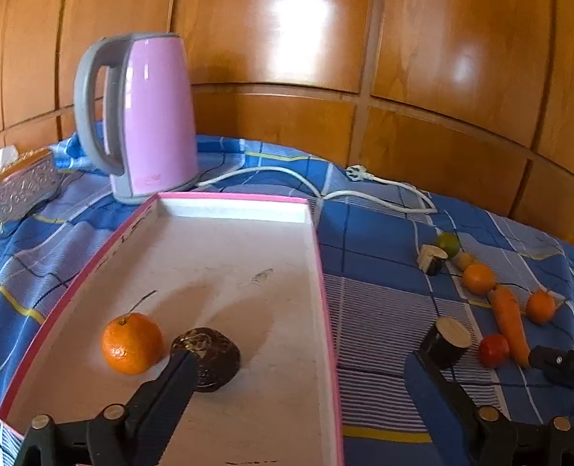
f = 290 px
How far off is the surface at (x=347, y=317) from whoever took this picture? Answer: 22.0 cm
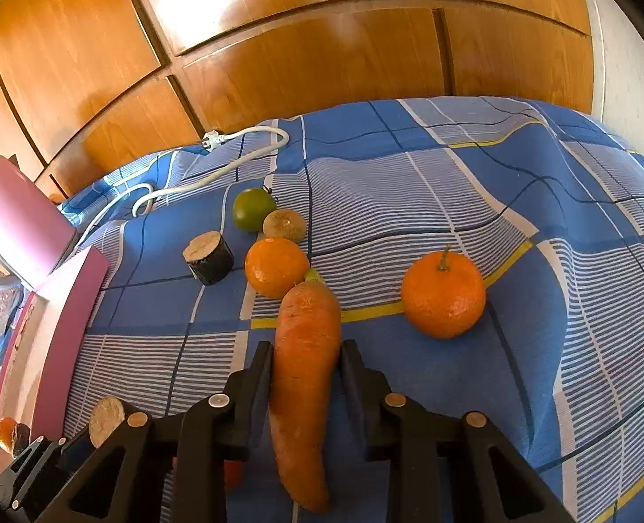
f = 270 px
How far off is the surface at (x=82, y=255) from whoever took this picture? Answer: 20.2 cm
